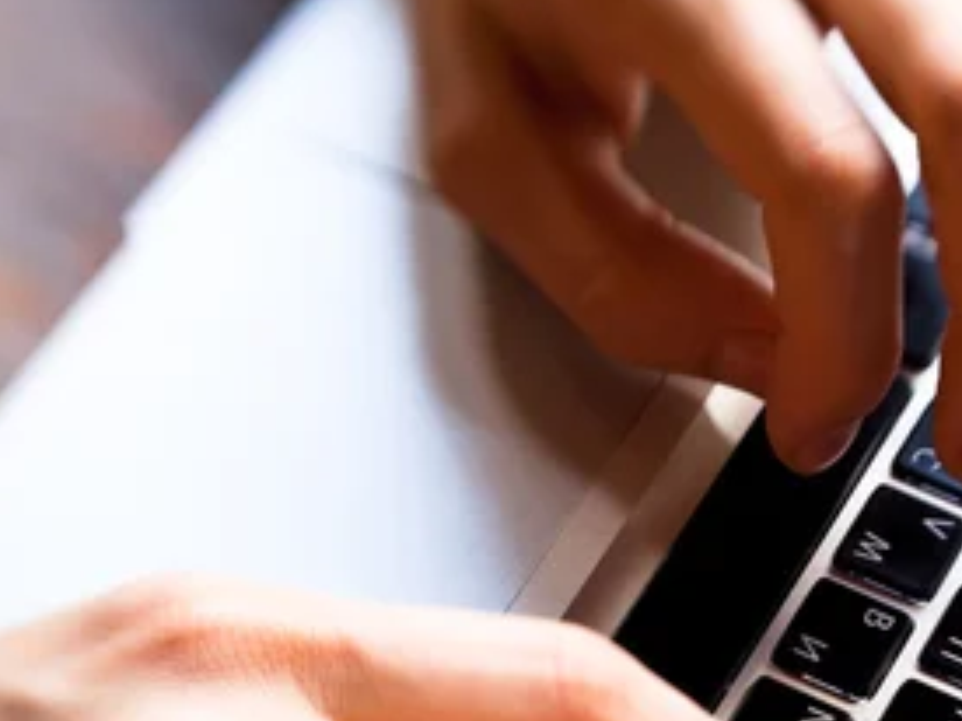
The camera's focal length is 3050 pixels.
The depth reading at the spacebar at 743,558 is 17.6 in.
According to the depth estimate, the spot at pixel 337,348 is 17.6 in from the camera.
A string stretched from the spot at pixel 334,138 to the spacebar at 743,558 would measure 3.6 in.
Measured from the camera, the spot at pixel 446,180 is 18.1 in away.
